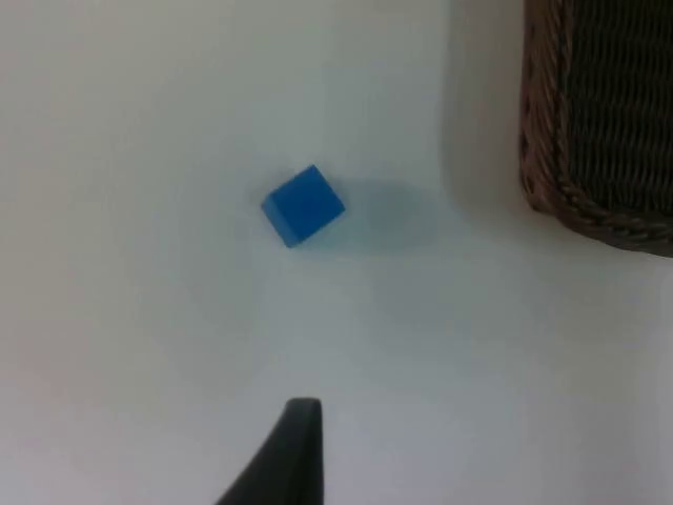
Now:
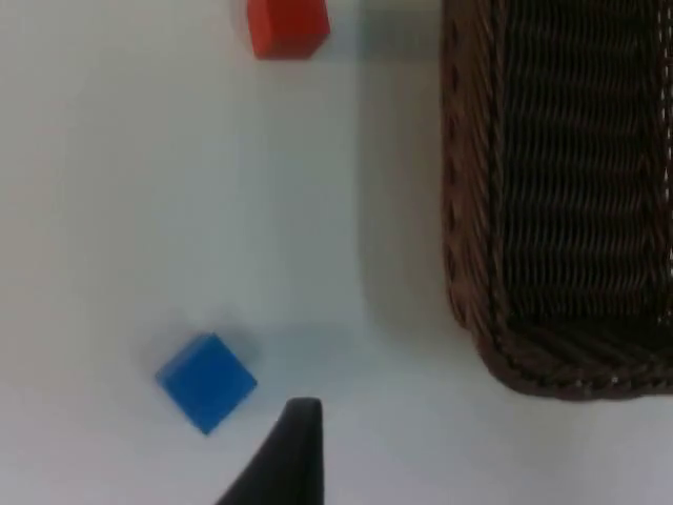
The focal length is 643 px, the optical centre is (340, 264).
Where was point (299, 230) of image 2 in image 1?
[389, 105]
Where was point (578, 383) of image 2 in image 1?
[634, 231]
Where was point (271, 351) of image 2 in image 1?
[358, 201]
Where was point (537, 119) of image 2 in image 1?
[614, 31]
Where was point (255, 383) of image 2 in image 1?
[343, 209]
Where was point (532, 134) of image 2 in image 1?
[608, 43]
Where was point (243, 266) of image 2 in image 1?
[339, 128]
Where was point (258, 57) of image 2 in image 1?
out of view
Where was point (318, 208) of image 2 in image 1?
[406, 88]
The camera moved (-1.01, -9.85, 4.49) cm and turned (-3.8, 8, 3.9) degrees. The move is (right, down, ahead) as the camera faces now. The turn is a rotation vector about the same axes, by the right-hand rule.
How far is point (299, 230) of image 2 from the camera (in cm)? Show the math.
Same point in image 1: (389, 105)
Lens distortion: small
Without the rotation = (389, 105) rotated by (3.8, -8, -3.9) degrees = (287, 59)
Disparity in y = 59 − 230 = -171 px
Pixels from centre = 59 − 264 = -205 px
Depth = (focal length × move down − pixels from centre × move ahead) / disparity = (643 × (-9.85) − (-205) × 4.49) / (-171) = (-6333.55 − (-920.45)) / (-171) = -5413.1 / (-171) = 31.7 cm
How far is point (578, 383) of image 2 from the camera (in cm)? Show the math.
Same point in image 1: (634, 231)
Lens distortion: small
Without the rotation = (634, 231) rotated by (3.8, -8, -3.9) degrees = (529, 175)
Disparity in y = 175 − 383 = -208 px
Pixels from centre = 175 − 264 = -89 px
Depth = (focal length × move down − pixels from centre × move ahead) / disparity = (643 × (-9.85) − (-89) × 4.49) / (-208) = (-6333.55 − (-399.61)) / (-208) = -5933.94 / (-208) = 28.5 cm
